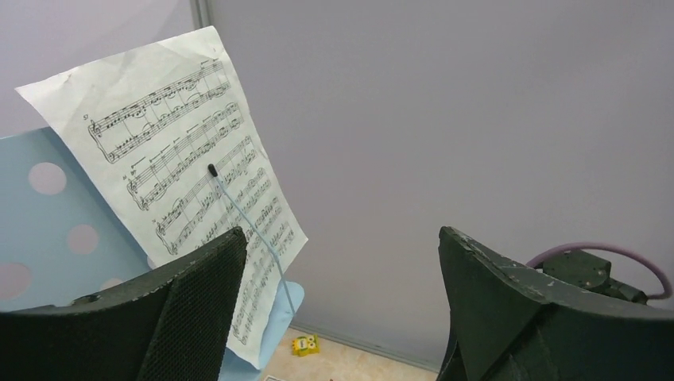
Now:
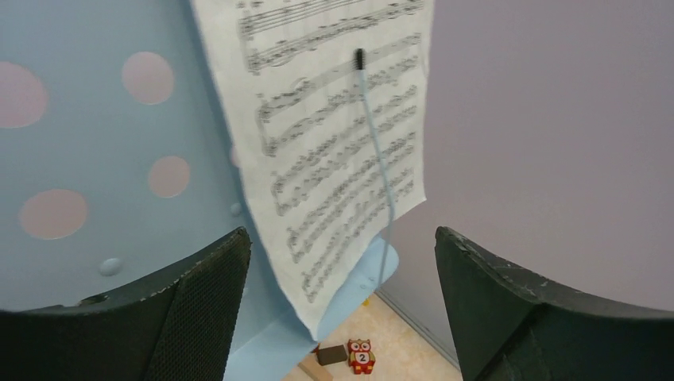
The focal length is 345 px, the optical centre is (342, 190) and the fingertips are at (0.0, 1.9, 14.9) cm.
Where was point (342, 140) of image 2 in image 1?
[223, 224]
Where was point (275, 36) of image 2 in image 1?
[151, 183]
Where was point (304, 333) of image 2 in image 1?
[247, 369]
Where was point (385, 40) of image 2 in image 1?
[226, 151]
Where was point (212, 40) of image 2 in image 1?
[114, 204]
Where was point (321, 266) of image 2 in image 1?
[243, 316]
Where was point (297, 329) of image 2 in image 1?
[244, 370]
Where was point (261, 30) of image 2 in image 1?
[141, 184]
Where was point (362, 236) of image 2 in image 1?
[269, 284]
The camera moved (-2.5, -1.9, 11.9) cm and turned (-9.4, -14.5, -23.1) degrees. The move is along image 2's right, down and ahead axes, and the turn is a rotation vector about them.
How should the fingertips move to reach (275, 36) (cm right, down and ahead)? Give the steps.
In image 1: (151, 183)
Lens distortion: small
Corrected for the turn = (151, 183) rotated by (9.4, 14.5, 23.1) degrees = (274, 77)
Parallax in y = 77 − 36 = 41 px
Pixels from centre = 77 − 190 = -113 px
Depth = (focal length × move down − pixels from centre × move ahead) ÷ parallax = (345 × (-1.9) − (-113) × 11.9) ÷ 41 = (-655.5 − (-1344.7)) ÷ 41 = 689.2 ÷ 41 = 16.8 cm
Right of the camera = (x − centre x) × depth ÷ focal length = (275 − 342) × 16.8 ÷ 345 = -3.3 cm
Down from the camera = (y − centre y) × depth ÷ focal length = (36 − 190) × 16.8 ÷ 345 = -7.5 cm
From the fingertips = (right, down, depth) − fingertips = (-3.3, -7.5, 16.8) − (0.0, 1.9, 14.9) = (-3.3, -9.4, 1.9) cm
Would the fingertips close on that exact spot? no
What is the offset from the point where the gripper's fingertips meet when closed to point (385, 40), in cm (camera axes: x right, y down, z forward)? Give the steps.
In image 1: (226, 151)
Lens distortion: small
Corrected for the turn = (226, 151) rotated by (9.4, 14.5, 23.1) degrees = (348, 71)
Parallax in x = 348 − 385 = -37 px
Pixels from centre = 348 − 342 = 6 px
Depth = (focal length × move right − pixels from centre × move ahead) ÷ parallax = (345 × (-2.5) − 6 × 11.9) ÷ (-37) = (-862.5 − 71.4) ÷ (-37) = -933.9 ÷ (-37) = 25.2 cm
Right of the camera = (x − centre x) × depth ÷ focal length = (385 − 342) × 25.2 ÷ 345 = 3.1 cm
Down from the camera = (y − centre y) × depth ÷ focal length = (40 − 190) × 25.2 ÷ 345 = -11.0 cm
From the fingertips = (right, down, depth) − fingertips = (3.1, -11.0, 25.2) − (0.0, 1.9, 14.9) = (3.1, -12.9, 10.3) cm
Would the fingertips close on that exact spot? no
